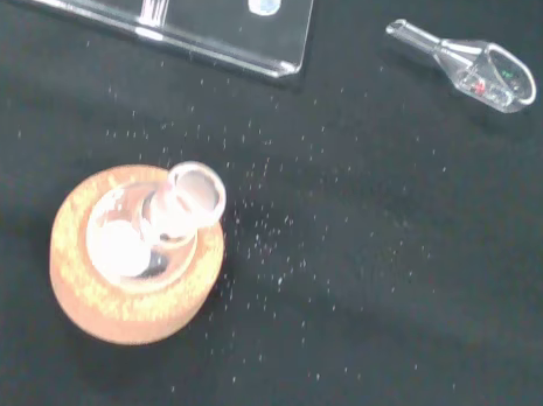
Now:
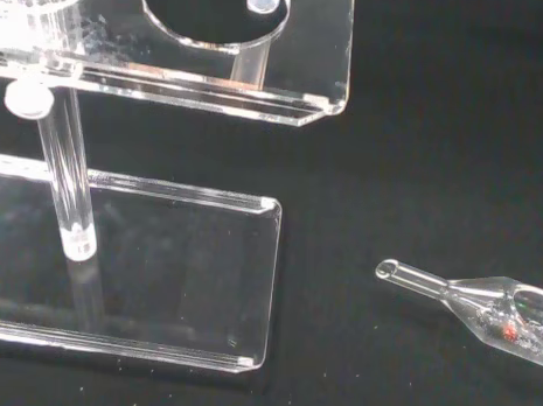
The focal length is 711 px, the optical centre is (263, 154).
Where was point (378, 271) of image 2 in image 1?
[389, 27]
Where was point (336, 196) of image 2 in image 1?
out of view
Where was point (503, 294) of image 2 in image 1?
[481, 51]
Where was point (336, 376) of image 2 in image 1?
[351, 92]
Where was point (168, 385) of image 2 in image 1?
[226, 74]
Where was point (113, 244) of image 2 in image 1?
out of view
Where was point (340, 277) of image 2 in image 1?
[358, 31]
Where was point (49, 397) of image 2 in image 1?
[137, 63]
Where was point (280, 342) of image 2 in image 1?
[311, 64]
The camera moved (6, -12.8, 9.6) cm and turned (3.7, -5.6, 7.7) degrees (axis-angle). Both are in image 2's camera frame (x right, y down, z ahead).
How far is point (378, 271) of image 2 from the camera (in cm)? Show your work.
In image 1: (389, 27)
Lens distortion: small
With the camera's turn undone = (389, 27) rotated by (-3.7, 5.6, -7.7) degrees = (445, 51)
Shift in y = 51 - 271 = -220 px
Pixels from centre = 51 - 154 = -103 px
Depth = (focal length * move down - pixels from centre * move ahead) / shift = (711 * (-12.8) - (-103) * 9.6) / (-220) = (-9100.8 - (-988.8)) / (-220) = -8112 / (-220) = 36.9 cm
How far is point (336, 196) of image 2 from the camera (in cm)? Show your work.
In image 1: out of view, so can't triangulate
Estimated depth ~ 40.6 cm
